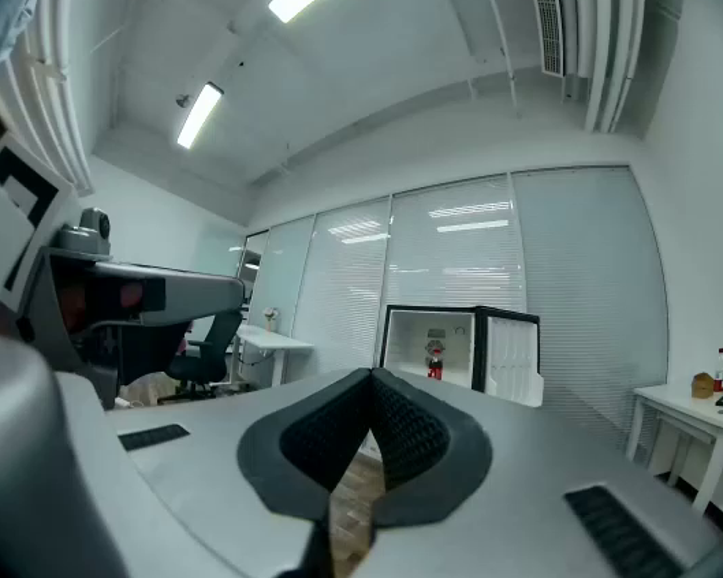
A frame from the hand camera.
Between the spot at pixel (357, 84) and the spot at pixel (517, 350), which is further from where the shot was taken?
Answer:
spot at pixel (357, 84)
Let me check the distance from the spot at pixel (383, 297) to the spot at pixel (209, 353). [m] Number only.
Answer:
1.65
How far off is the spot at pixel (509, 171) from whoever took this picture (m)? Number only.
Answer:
1.25
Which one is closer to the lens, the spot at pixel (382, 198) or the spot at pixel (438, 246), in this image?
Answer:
spot at pixel (438, 246)
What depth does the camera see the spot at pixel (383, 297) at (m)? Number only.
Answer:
1.74
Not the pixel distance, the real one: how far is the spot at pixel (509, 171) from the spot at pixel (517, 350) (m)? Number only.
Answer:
1.38
